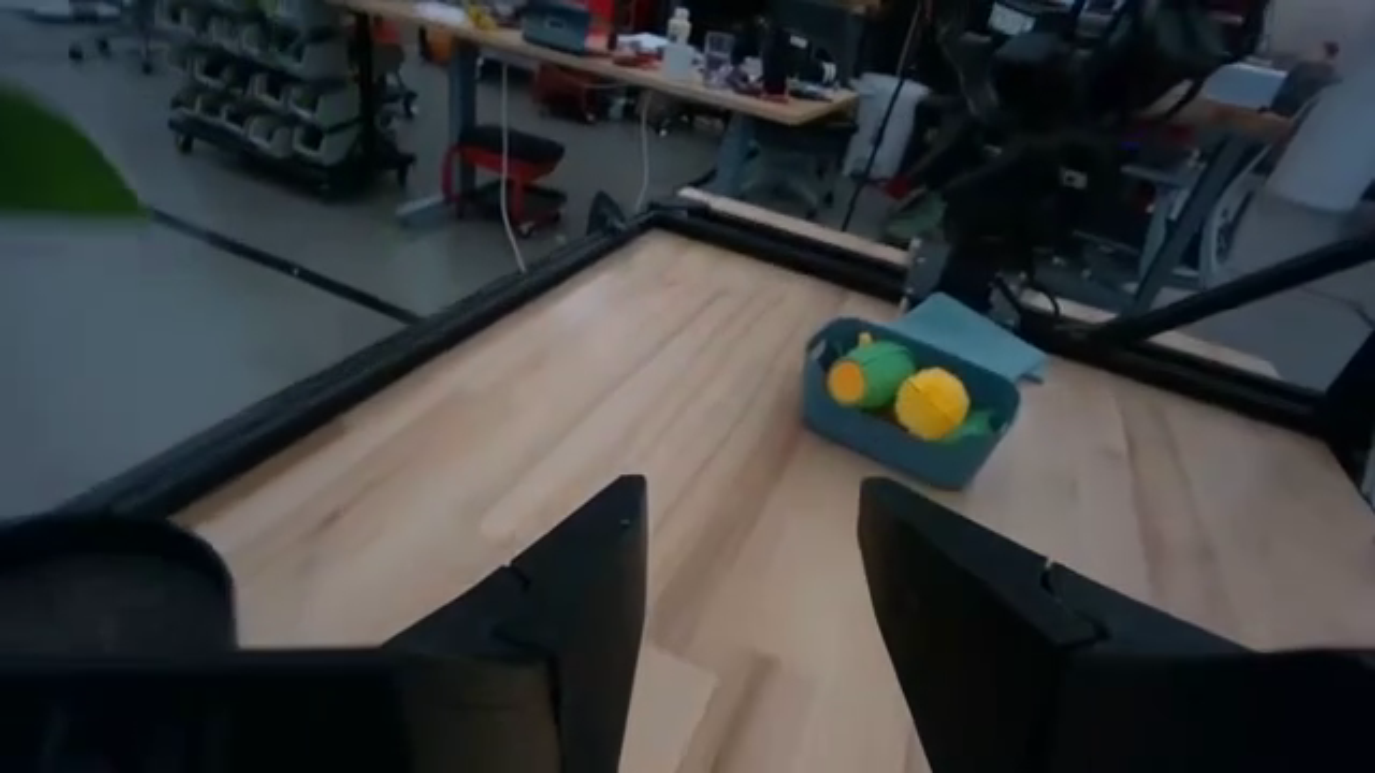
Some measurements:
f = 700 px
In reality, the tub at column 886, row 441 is fifteen centimetres wide.
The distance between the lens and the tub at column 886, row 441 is fifty centimetres.
